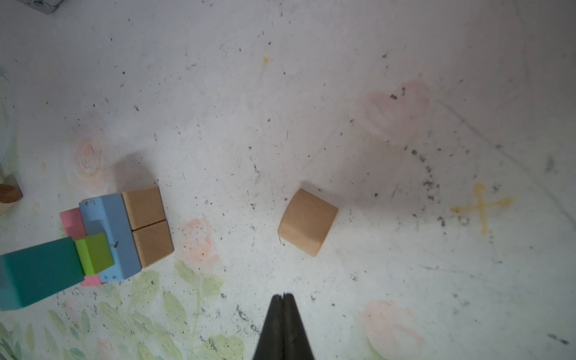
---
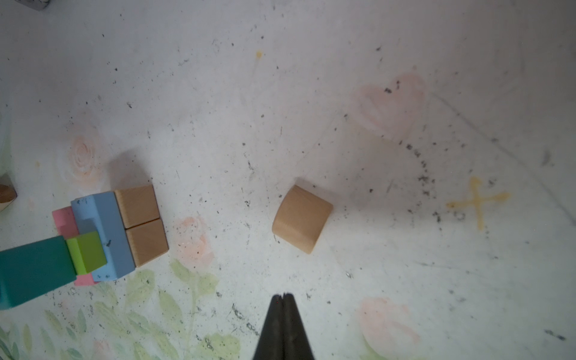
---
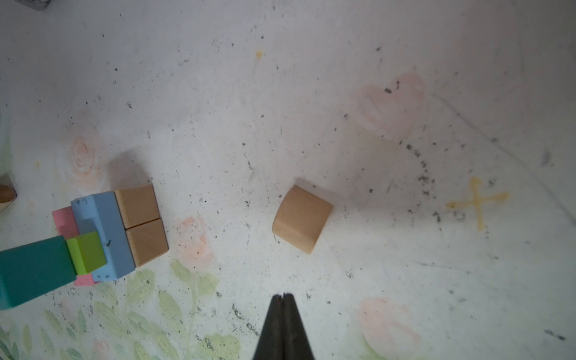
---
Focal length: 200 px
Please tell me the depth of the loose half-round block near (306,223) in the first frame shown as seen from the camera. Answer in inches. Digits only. 4.9
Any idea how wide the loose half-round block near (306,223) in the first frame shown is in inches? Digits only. 1.1
